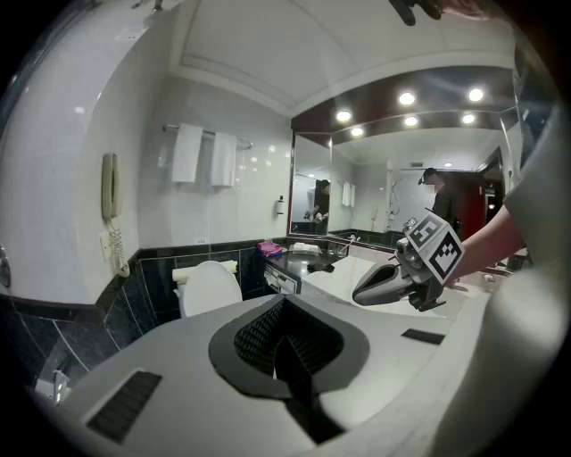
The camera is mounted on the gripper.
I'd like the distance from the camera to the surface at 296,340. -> 82 millimeters
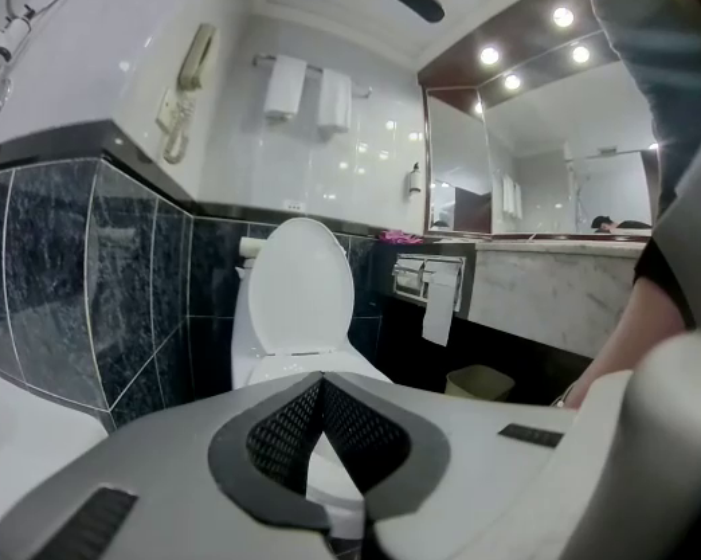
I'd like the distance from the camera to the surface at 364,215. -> 970 millimeters
